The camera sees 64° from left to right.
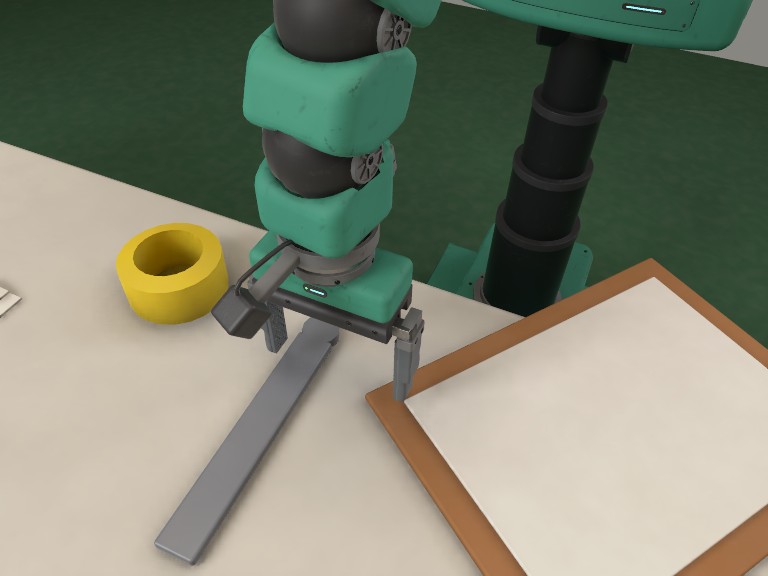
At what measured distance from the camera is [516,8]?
0.830 metres

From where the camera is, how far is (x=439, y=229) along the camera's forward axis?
1898mm

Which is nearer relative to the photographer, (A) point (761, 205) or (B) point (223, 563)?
(B) point (223, 563)

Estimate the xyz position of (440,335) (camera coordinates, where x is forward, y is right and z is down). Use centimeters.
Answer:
(60.0, 5.5, 4.6)

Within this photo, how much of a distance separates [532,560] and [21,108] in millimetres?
2533

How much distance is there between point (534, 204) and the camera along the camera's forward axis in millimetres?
1113

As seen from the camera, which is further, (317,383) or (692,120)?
(692,120)

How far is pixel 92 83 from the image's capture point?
2.457 m

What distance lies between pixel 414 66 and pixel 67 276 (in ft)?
1.530

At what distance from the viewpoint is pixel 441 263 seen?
5.267ft

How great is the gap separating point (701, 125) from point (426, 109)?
1.049 metres

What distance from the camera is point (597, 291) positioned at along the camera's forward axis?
2.083 feet

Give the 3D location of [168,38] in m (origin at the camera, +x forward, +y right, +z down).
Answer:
(2.746, -0.959, -1.110)

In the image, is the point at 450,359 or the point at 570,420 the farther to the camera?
the point at 450,359

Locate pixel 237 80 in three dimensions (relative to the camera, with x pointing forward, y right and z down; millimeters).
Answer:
(2502, -594, -841)

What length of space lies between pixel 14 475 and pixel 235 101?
6.917ft

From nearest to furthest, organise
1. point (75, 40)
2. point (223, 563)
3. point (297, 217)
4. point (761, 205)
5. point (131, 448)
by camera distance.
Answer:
point (297, 217) < point (223, 563) < point (131, 448) < point (761, 205) < point (75, 40)

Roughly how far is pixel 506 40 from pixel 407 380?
2681mm

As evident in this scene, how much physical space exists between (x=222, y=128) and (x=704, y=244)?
167.3cm

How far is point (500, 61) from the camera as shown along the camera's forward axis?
267.3 centimetres

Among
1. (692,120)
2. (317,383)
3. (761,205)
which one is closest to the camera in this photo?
(317,383)

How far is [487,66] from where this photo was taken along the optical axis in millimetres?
2638

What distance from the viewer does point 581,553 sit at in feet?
1.466
